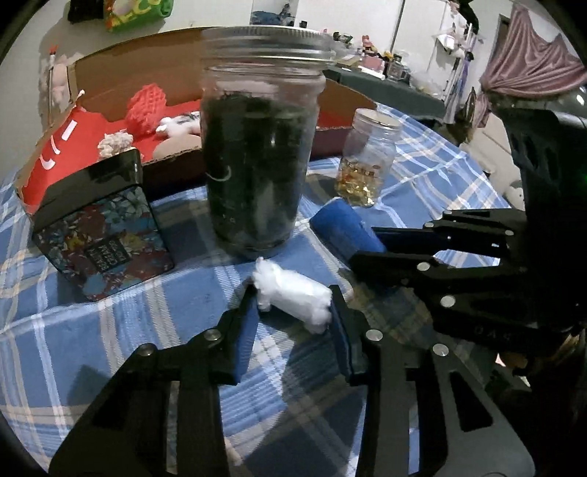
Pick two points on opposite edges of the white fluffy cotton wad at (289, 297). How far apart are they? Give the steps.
Physical size ≈ 2.0 cm
Opposite edges: (284, 311), (300, 274)
Apparent size = √((300 - 284)² + (311 - 274)²) = 40 px
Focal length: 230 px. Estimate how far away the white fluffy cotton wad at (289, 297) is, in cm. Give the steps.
Distance = focal length · physical size / apparent size = 230 · 2.0 / 40 = 11.5 cm
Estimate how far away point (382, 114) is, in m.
0.157
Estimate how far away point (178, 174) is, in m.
0.149
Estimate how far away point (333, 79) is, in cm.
70.5
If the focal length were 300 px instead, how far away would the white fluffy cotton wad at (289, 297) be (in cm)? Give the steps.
Distance = focal length · physical size / apparent size = 300 · 2.0 / 40 = 15.0 cm
